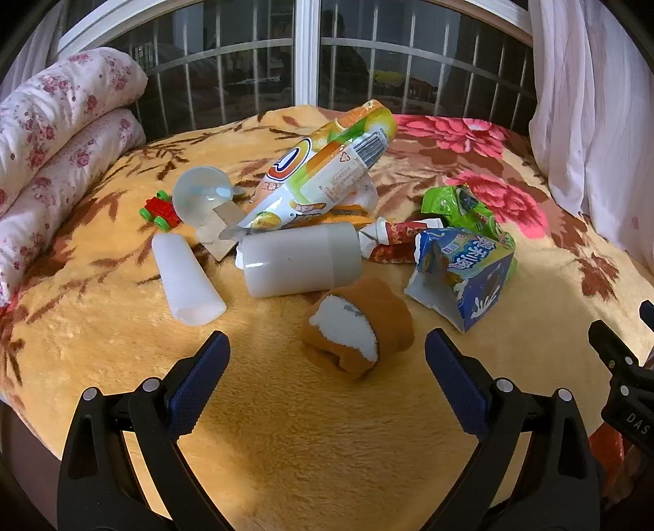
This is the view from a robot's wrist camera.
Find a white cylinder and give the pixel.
(303, 259)

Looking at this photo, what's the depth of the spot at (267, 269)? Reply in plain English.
It's about 6.2 inches away.

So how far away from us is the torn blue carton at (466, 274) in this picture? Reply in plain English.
5.0 inches.

